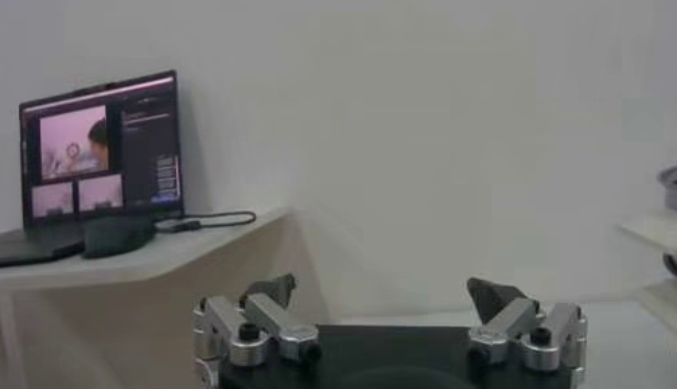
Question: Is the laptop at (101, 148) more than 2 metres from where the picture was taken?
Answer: No

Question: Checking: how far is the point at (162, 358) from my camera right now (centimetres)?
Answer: It's roughly 89.9 centimetres from the lens.

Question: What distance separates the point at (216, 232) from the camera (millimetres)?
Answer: The depth is 567 millimetres.

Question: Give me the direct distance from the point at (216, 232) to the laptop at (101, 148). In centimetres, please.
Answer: About 42.0 centimetres apart.

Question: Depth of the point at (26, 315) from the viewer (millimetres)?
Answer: About 992 millimetres.

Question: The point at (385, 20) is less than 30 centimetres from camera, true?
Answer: No

